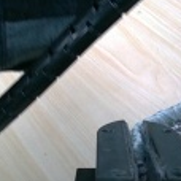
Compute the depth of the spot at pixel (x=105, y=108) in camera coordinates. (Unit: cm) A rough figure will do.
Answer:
30cm
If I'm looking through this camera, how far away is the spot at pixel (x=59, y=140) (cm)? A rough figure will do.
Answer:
28cm
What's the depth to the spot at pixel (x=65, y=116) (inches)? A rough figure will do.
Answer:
12in
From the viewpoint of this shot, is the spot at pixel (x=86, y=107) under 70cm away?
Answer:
Yep
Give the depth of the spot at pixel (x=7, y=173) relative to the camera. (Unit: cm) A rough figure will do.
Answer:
26cm
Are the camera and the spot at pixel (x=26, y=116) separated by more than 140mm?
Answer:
Yep
